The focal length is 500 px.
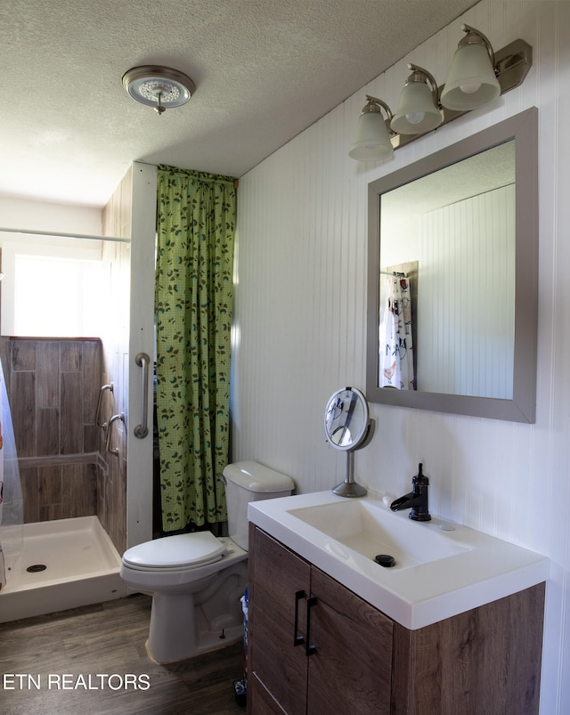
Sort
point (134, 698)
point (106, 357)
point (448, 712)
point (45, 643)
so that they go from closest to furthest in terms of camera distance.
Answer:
point (448, 712) < point (134, 698) < point (45, 643) < point (106, 357)

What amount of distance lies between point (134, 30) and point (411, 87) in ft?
2.92

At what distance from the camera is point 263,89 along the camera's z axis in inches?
75.9

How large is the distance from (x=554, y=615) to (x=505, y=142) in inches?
47.7

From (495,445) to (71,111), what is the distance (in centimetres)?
212

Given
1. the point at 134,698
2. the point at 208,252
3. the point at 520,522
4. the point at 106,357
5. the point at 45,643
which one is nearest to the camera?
the point at 520,522

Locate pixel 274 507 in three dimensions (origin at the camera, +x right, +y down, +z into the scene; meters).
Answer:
(-0.03, 0.49, 1.64)

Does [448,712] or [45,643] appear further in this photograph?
[45,643]

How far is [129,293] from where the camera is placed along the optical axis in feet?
9.00

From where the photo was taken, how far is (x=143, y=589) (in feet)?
7.04

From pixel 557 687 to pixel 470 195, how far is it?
4.23ft

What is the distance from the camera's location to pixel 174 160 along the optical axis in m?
2.70

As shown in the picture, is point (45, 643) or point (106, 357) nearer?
point (45, 643)

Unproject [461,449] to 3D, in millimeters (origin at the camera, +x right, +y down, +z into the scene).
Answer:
(517, 268, 1459)

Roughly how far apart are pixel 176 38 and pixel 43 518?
10.6 feet

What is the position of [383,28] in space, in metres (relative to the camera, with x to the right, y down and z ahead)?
(0.31, -1.02, 1.55)

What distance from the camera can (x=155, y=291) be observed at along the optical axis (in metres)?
2.78

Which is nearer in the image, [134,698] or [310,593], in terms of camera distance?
[310,593]

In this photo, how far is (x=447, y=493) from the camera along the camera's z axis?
1.50 meters

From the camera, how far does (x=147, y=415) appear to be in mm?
2738

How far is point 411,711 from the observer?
1.00 metres

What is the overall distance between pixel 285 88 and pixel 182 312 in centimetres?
133

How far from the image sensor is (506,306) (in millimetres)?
1331
